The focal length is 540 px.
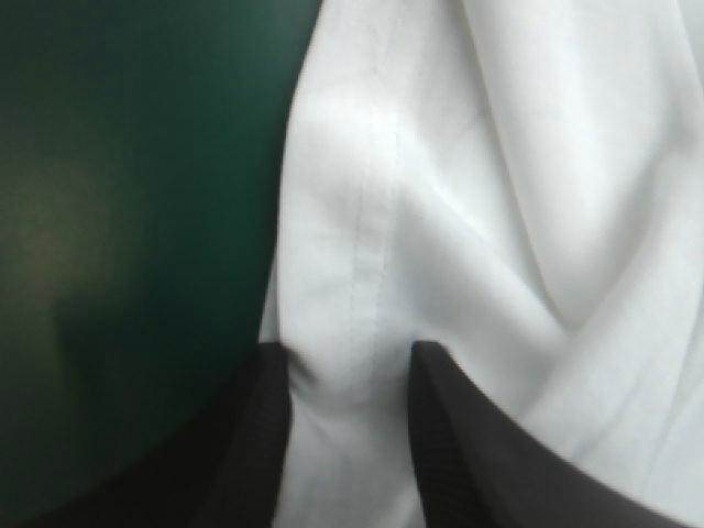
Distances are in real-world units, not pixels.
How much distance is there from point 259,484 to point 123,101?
72 millimetres

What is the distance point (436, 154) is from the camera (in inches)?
4.56

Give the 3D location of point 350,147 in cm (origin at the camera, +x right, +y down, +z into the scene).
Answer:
(0.1, -1.8, 10.8)

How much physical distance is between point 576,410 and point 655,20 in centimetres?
8.8

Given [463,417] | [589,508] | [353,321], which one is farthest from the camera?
[353,321]

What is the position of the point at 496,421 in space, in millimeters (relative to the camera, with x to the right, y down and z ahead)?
(23, 28, 84)

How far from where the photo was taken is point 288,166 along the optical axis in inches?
4.27

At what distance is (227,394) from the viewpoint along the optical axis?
9.2 centimetres

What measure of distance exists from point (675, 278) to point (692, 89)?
0.138ft

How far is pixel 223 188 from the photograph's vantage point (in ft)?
0.35

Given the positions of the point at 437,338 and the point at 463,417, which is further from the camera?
the point at 437,338

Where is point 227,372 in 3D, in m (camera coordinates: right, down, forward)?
(-0.025, 0.029, 0.116)

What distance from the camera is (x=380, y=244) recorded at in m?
0.11

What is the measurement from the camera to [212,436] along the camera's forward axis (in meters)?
0.08

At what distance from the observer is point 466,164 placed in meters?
0.12

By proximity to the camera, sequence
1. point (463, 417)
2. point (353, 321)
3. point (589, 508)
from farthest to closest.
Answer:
point (353, 321) → point (463, 417) → point (589, 508)

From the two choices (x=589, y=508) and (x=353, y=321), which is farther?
(x=353, y=321)

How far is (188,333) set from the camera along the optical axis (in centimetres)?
11.3

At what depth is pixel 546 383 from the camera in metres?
0.13

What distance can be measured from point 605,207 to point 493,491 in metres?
0.08
